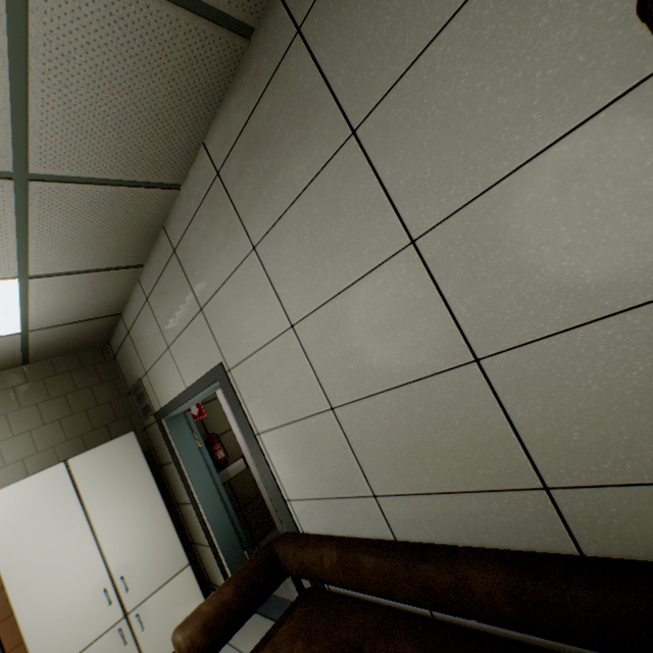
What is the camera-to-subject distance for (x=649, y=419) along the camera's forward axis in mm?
898

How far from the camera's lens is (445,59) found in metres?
1.00

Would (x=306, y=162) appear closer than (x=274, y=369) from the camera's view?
Yes

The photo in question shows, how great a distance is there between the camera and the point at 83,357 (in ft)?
13.0

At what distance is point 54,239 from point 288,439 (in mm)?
1923

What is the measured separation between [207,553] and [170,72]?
14.1ft

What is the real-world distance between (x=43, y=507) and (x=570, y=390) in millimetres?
3952

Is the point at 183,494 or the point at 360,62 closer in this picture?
the point at 360,62

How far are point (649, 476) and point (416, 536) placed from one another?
0.98 meters

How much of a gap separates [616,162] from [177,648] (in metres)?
2.66

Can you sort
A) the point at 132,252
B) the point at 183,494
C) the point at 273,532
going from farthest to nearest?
the point at 273,532 → the point at 183,494 → the point at 132,252

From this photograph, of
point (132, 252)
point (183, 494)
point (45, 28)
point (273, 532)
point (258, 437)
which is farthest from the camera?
point (273, 532)

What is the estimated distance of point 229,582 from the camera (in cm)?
192

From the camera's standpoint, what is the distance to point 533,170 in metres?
0.93

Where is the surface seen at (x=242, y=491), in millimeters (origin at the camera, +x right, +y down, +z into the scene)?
(-1168, 2287, 4531)

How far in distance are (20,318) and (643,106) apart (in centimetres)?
385

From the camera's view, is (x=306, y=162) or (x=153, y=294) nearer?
(x=306, y=162)

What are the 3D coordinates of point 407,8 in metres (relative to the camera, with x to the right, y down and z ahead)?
(0.26, -1.01, 1.04)

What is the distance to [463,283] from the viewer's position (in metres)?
1.13

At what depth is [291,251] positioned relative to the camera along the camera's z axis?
5.36 ft

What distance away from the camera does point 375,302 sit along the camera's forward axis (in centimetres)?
138

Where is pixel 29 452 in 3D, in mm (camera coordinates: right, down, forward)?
(-3064, 1298, 3363)

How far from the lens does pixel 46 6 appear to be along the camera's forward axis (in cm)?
106
